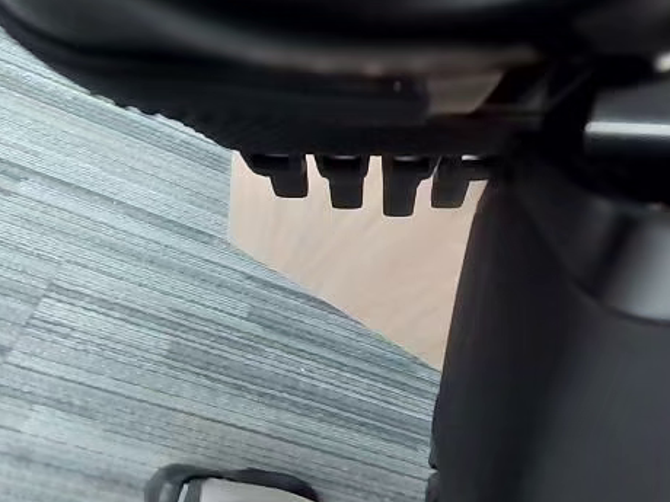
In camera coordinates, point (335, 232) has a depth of 39.5 centimetres.
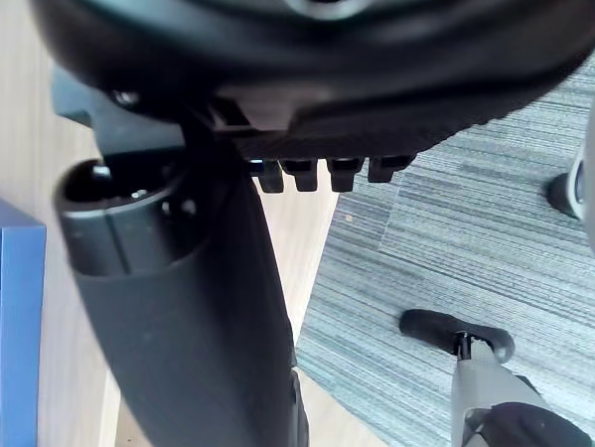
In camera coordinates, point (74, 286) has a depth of 28.9 centimetres.
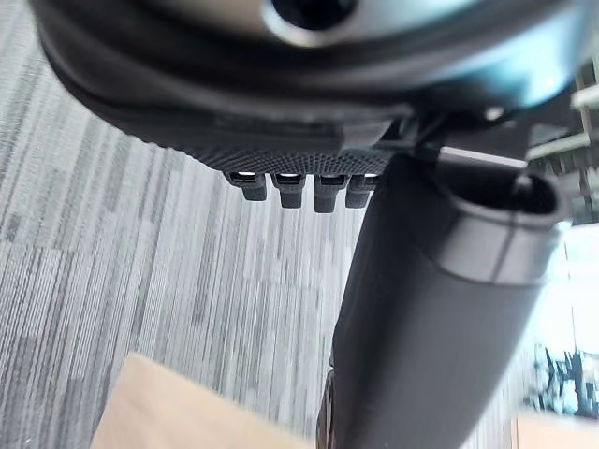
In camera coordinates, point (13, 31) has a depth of 46.6 centimetres.
